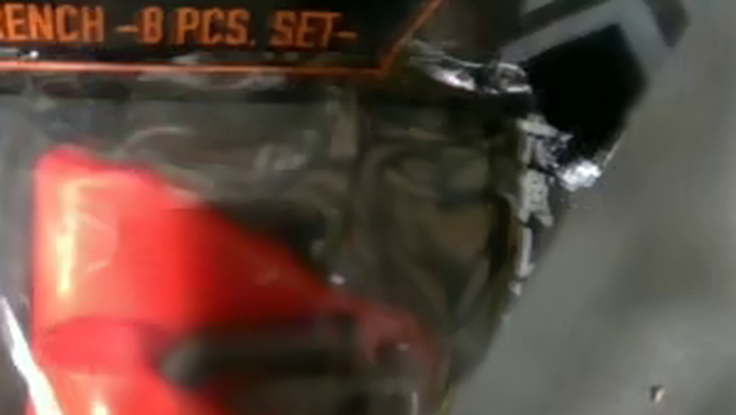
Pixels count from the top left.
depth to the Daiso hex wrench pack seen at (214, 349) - 67 mm.
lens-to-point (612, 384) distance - 100 mm.
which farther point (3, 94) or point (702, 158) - Point (702, 158).
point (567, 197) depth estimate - 90 mm.
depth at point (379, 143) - 74 mm.
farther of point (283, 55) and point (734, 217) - Point (734, 217).
